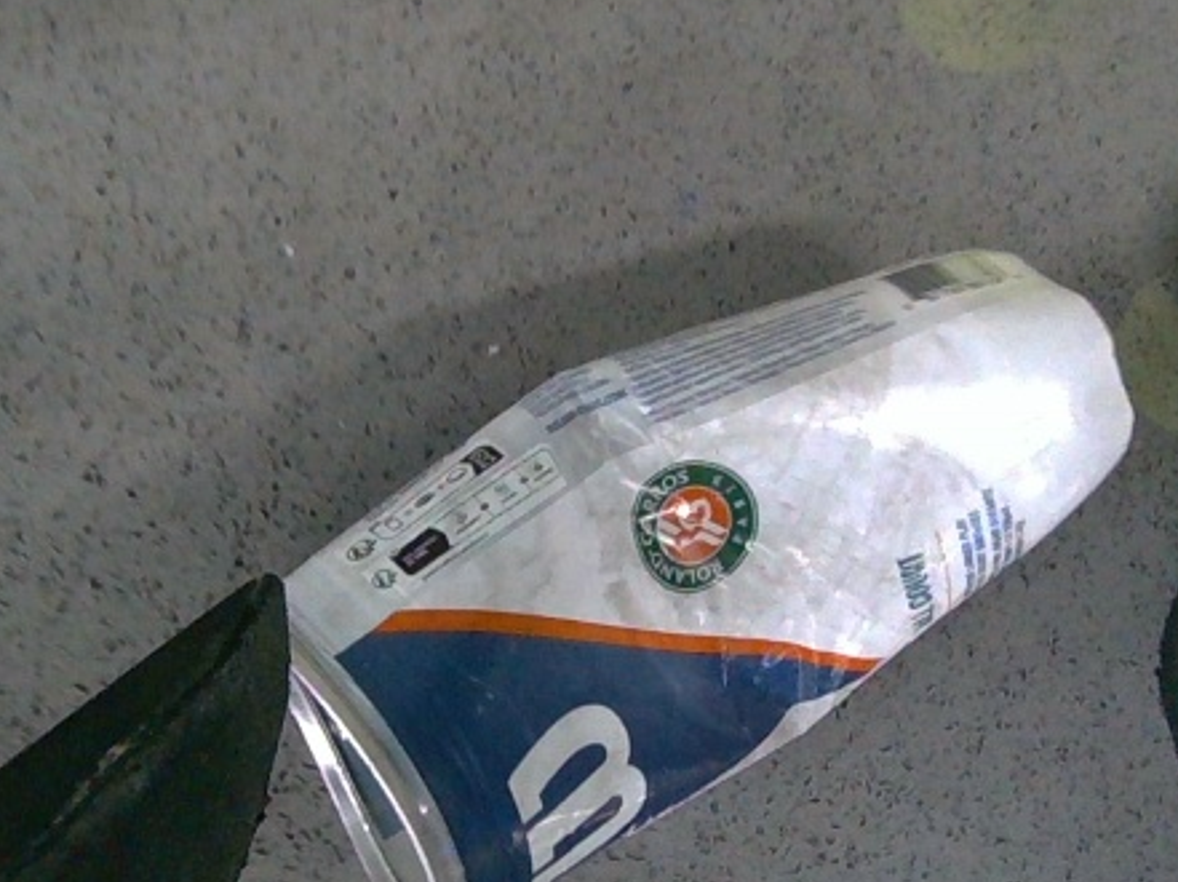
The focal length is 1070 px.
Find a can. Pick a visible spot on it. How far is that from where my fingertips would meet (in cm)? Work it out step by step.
Where the fingertips would meet: pixel (711, 625), depth ≈ 10.2 cm
Can: pixel (701, 600), depth ≈ 20.4 cm
Forward = object depth - fingertip depth = 20.4 - 10.2 = 10.2 cm
Right of the fingertips ≈ 0.7 cm
Down from the fingertips ≈ 1.7 cm
Total distance = sqrt(forward^2 + right^2 + down^2) = sqrt(10.2^2 + 0.7^2 + 1.7^2) = 10.4 cm
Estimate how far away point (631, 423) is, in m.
0.213
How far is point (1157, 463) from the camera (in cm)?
34.0
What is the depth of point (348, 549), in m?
0.197
